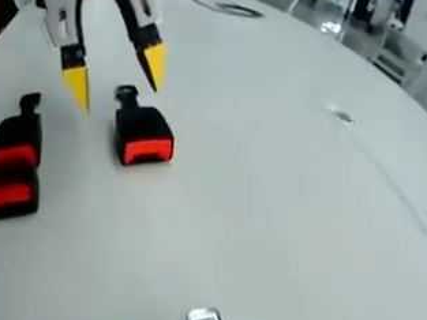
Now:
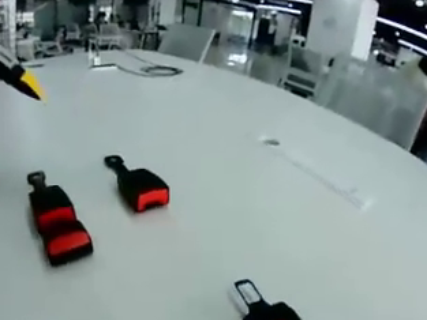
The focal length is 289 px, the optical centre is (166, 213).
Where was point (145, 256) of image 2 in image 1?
[101, 232]
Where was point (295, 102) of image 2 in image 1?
[381, 81]
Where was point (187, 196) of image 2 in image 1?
[201, 154]
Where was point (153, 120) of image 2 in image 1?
[204, 55]
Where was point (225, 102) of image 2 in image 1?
[300, 57]
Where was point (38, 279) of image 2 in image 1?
out of view
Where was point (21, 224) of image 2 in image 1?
out of view
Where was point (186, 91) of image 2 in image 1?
[259, 37]
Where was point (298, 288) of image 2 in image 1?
out of view
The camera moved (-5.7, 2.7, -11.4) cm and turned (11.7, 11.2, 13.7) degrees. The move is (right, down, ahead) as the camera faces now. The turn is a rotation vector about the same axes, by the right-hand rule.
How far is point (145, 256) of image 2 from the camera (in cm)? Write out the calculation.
In image 1: (101, 232)
Lens distortion: small
Without the rotation = (101, 232) rotated by (-11.7, -11.2, -13.7) degrees = (49, 320)
Disparity in x = 49 − 145 = -96 px
Pixels from centre = 49 − 166 = -117 px
Depth = (focal length × move right − pixels from centre × move ahead) ÷ disparity = (289 × (-5.7) − (-117) × (-11.4)) ÷ (-96) = (-1647.3 − 1333.8) ÷ (-96) = -2981.1 ÷ (-96) = 31.1 cm
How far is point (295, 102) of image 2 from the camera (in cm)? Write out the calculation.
In image 1: (381, 81)
Lens distortion: too large to triangulate
Depth ≈ 93.7 cm
